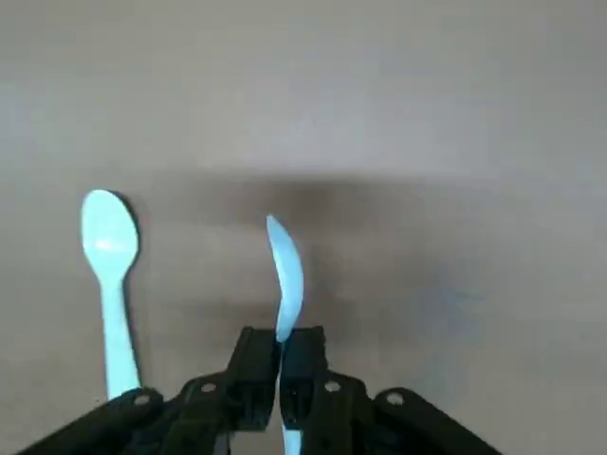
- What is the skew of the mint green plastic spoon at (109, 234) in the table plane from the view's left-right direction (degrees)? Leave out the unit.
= 86
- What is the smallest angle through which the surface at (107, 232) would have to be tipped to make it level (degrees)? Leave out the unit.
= 3
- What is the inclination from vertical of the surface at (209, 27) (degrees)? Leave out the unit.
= 90
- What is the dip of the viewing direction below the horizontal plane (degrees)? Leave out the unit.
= 80
